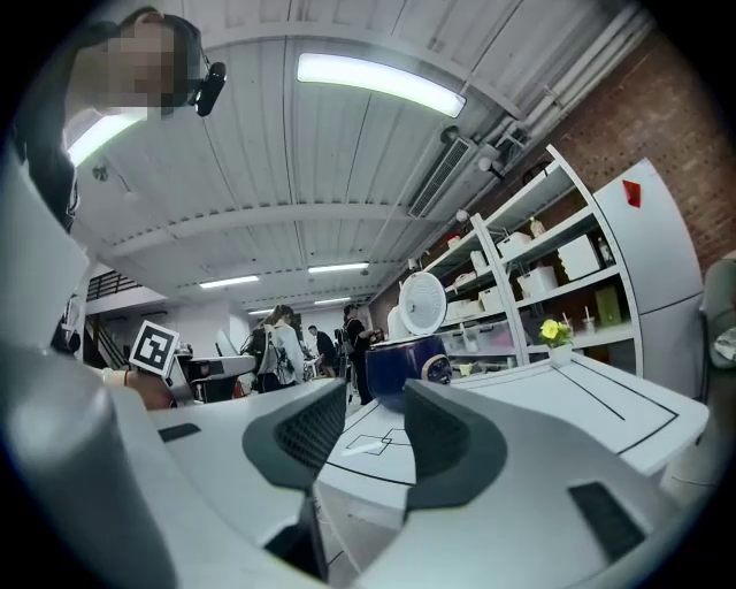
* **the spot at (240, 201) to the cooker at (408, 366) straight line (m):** 2.5
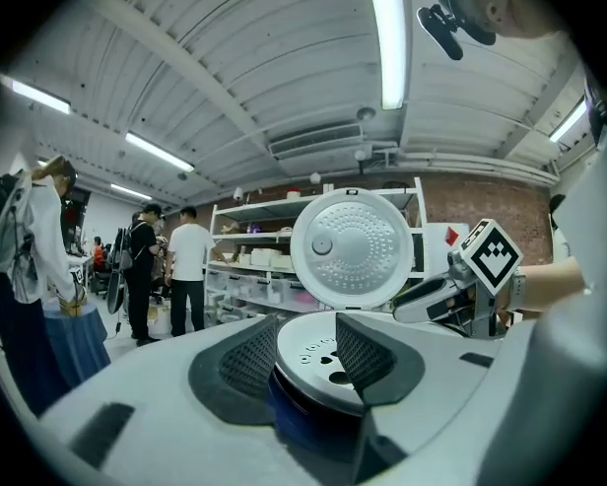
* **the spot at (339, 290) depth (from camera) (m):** 0.3
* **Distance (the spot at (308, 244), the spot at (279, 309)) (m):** 1.6
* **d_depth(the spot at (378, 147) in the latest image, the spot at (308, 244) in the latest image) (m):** 1.3
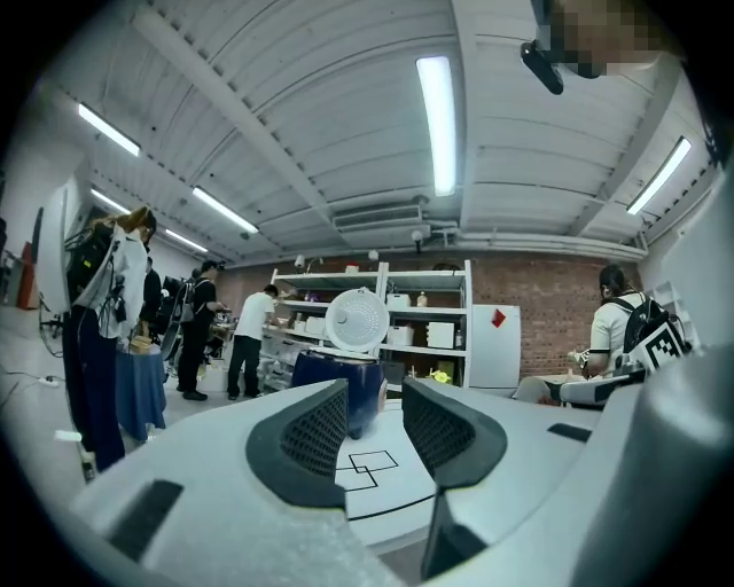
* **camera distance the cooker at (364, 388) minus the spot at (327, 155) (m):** -1.1
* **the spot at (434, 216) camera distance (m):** 2.3
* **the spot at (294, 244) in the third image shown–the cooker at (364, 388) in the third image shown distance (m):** 3.9
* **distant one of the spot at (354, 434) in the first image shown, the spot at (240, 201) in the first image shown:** spot at (240, 201) in the first image shown
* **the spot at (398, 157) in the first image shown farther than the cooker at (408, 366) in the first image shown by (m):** 1.2
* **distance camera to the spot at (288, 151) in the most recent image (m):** 1.5
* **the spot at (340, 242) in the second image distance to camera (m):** 0.3
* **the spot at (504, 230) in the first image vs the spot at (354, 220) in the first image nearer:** spot at (504, 230) in the first image
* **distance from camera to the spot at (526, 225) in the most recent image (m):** 2.0
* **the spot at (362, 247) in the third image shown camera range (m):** 2.8
